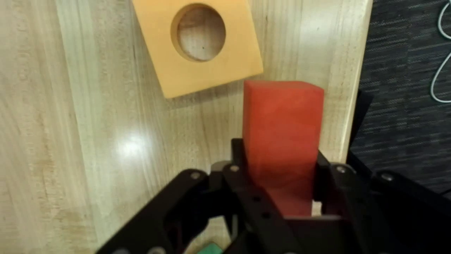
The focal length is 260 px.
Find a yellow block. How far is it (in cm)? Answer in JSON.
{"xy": [187, 75], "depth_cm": 18.5}
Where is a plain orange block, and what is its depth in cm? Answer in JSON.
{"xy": [282, 116], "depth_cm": 13.0}
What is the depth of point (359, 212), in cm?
8.9
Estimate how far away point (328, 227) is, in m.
0.090
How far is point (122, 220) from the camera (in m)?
0.253
